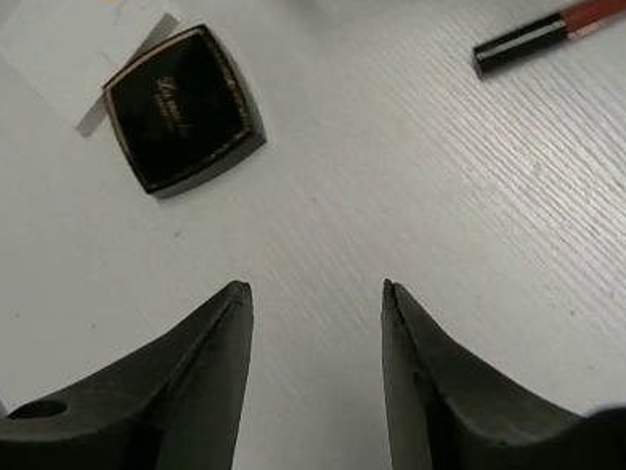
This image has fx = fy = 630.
I want the one farther from the camera, the surface at (238, 323) or the surface at (413, 416).
Answer: The surface at (238, 323)
how far away is the surface at (7, 425) from the camera in this shot
Answer: 6.6 centimeters
If you measured from the camera, would the surface at (8, 265) or the surface at (495, 117) be closer?
Answer: The surface at (495, 117)
Depth to the surface at (365, 169), please.
Answer: 28.8 centimeters
Tell me how far into the scene the surface at (135, 217) sits, measured from the camera.
Answer: 32.1 centimeters
How far is the surface at (365, 169) away from the surface at (7, 425)?
Answer: 23.4 centimeters
